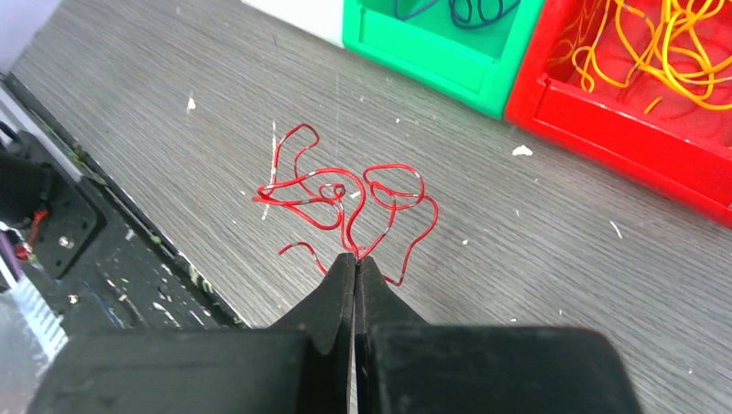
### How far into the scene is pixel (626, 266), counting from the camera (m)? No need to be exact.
Its depth is about 0.20 m.

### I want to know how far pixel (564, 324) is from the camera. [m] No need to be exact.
The camera is 0.20 m from pixel (564, 324).

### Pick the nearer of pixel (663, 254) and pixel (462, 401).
I'd say pixel (462, 401).

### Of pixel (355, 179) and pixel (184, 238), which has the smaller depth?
Pixel (355, 179) is the nearer one.

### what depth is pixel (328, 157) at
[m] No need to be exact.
Its depth is about 0.28 m.

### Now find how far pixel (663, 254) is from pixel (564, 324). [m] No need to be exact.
roughly 0.06 m

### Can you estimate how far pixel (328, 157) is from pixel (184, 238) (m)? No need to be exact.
~0.13 m

